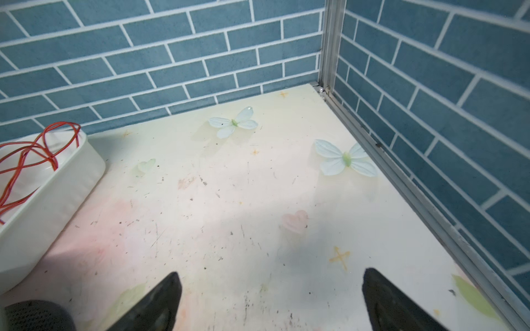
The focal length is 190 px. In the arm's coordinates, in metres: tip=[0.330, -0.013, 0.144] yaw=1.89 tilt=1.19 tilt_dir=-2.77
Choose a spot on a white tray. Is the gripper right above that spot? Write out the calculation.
White tray: at (52, 200)
Where the gripper would land: (283, 314)
Gap right in the picture ≈ -0.311 m
Gap up in the picture ≈ 0.122 m
Picture right, in the arm's axes = (cos(yaw), sin(yaw)) = (cos(1.89), sin(1.89)) = (-0.314, 0.949)
Picture up, in the arm's axes = (-sin(yaw), cos(yaw)) = (-0.949, -0.314)
Move = gap right × picture right + gap up × picture up = -0.311 × (-0.314, 0.949) + 0.122 × (-0.949, -0.314) = (-0.018, -0.333) m
Target = tip + move = (0.330, -0.013) + (-0.018, -0.333) = (0.312, -0.346) m
Distance to move = √((-0.018)² + (-0.333)²) = 0.333 m
Lined up (within 0.02 m)? 0.333 ≥ 0.02, so no
